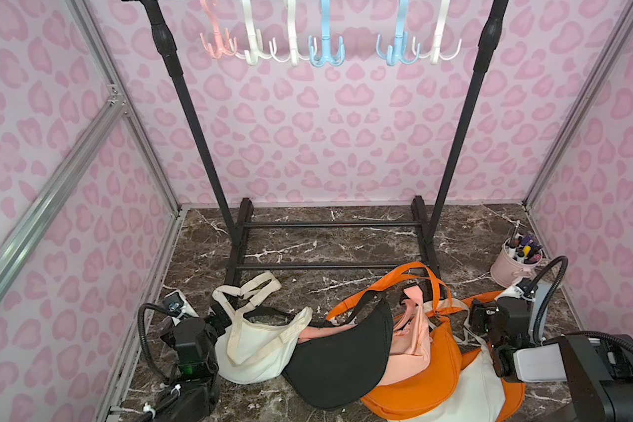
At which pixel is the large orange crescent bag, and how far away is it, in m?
(514, 391), 0.799 m
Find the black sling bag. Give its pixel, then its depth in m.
(334, 366), 0.854 m
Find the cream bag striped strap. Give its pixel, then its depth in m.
(247, 350), 0.898 m
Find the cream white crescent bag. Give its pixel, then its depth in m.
(474, 409), 0.786 m
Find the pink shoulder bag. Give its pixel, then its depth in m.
(410, 349), 0.820 m
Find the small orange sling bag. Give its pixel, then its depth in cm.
(431, 395), 79.1 cm
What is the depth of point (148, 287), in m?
1.09
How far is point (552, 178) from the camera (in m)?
1.15
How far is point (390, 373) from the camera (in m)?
0.80
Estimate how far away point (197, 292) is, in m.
1.03
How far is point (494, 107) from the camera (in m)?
1.01
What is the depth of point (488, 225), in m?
1.18
